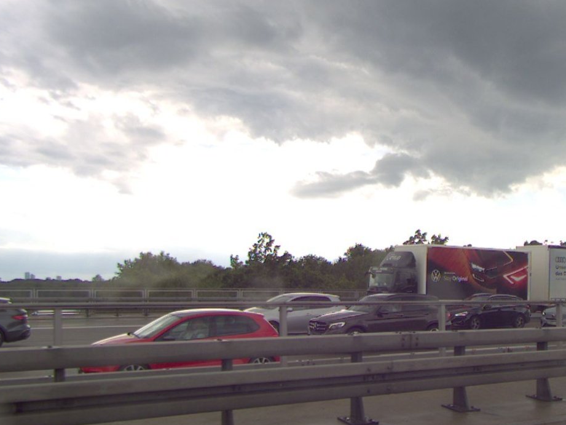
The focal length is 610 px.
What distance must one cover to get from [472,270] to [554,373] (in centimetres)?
2304

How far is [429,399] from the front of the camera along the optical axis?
6.25 metres

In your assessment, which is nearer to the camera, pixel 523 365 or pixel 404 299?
pixel 523 365

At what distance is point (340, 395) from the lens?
18.7 feet

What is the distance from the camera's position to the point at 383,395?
644cm

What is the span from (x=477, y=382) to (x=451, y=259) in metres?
22.9

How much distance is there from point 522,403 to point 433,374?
131cm

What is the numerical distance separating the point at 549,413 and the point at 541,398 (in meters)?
0.73

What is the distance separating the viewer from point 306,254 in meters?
63.8

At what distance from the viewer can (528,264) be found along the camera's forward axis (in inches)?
1248

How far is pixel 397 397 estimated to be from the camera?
20.9 feet

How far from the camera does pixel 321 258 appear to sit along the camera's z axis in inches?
2506

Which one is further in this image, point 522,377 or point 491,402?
point 522,377

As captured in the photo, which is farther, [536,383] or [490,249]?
[490,249]

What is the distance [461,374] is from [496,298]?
294cm

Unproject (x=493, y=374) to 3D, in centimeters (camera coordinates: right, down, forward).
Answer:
(224, 163, 609)

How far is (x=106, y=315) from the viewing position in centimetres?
2828

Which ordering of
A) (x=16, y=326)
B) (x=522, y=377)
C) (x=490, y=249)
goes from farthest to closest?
1. (x=490, y=249)
2. (x=16, y=326)
3. (x=522, y=377)

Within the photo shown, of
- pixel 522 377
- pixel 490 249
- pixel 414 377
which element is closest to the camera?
pixel 414 377

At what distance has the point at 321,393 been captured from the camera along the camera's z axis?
529 centimetres

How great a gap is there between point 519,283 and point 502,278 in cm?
127

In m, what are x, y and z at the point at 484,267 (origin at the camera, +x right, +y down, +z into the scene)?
(10.39, 2.67, 30.11)

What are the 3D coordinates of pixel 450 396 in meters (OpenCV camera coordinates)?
(1.83, 1.91, 6.29)
